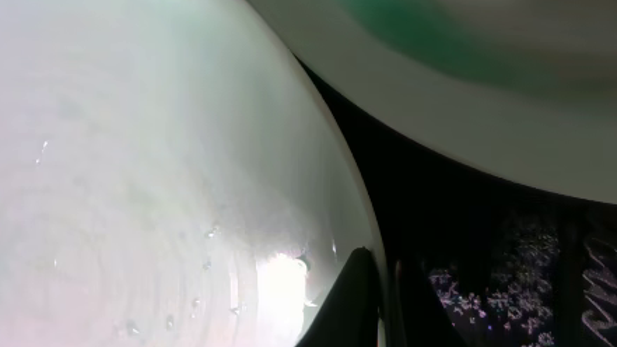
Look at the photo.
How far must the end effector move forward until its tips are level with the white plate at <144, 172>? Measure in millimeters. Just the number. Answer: 25
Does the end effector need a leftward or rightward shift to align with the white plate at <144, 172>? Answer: left
